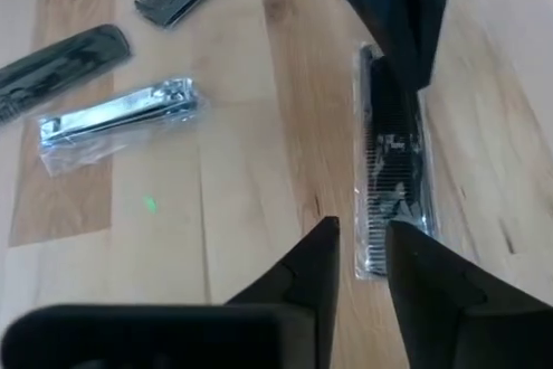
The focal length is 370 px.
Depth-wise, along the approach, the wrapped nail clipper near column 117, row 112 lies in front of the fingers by 9 centimetres.
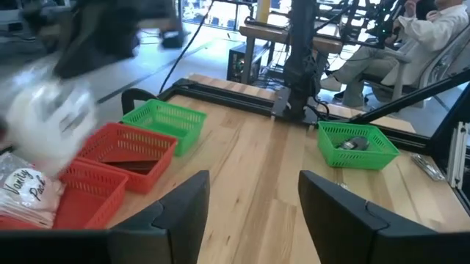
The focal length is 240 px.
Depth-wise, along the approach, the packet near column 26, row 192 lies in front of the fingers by 17 centimetres.
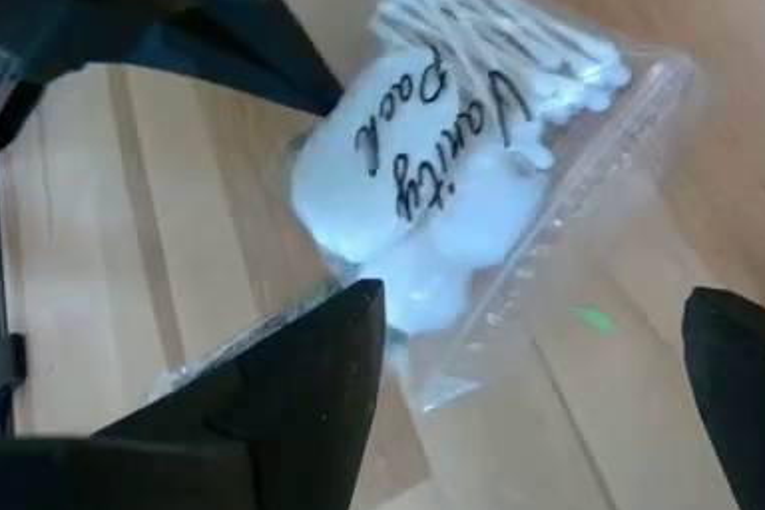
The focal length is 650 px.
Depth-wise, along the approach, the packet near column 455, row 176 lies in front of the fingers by 4 centimetres.
